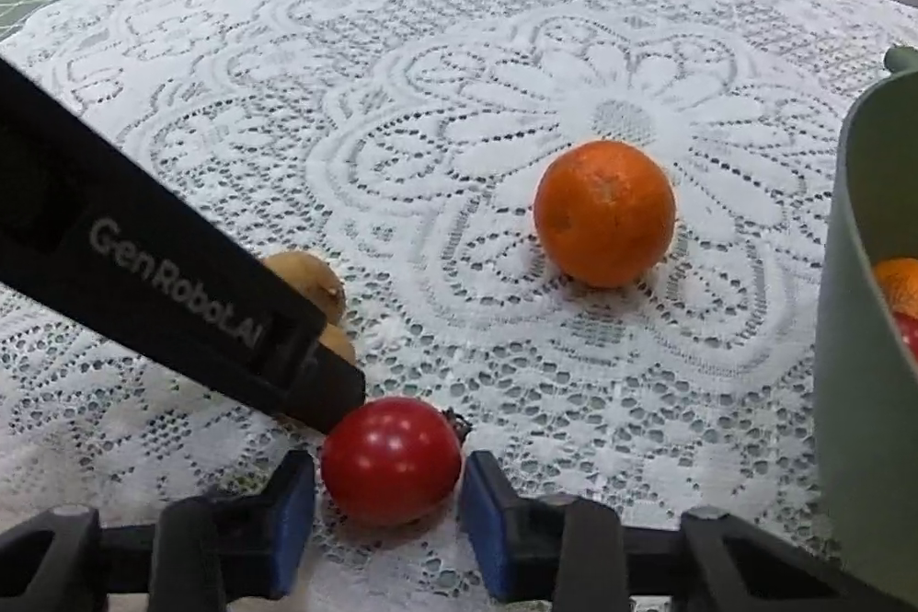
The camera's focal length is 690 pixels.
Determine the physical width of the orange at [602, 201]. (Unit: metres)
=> ~0.043 metres
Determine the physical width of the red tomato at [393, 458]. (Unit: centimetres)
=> ~3.0 centimetres
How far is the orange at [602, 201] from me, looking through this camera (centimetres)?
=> ~18.7 centimetres
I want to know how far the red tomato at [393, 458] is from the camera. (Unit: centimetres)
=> ~13.8 centimetres
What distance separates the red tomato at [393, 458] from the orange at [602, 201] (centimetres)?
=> ~9.8 centimetres
